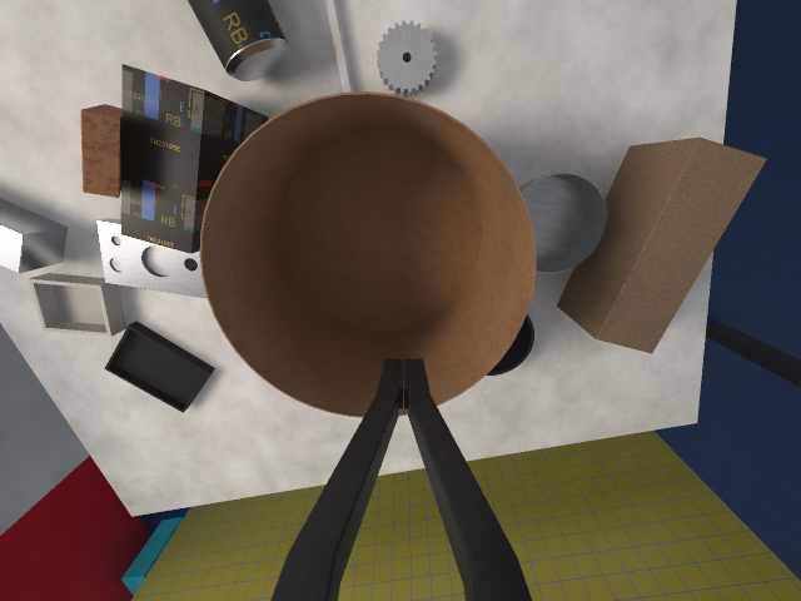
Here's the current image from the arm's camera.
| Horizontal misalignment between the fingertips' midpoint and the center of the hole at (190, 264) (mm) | 209 |
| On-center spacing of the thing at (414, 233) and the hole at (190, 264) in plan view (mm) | 189 |
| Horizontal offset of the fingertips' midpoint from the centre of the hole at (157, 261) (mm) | 240 |
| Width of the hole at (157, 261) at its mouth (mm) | 31 |
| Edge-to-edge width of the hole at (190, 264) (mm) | 13 |
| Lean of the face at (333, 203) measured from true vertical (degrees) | 90 |
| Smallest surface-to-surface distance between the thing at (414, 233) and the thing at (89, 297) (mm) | 182 |
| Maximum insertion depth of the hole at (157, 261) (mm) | 6 |
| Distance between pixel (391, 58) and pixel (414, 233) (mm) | 143 |
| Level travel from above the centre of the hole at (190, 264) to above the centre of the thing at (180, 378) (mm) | 140 |
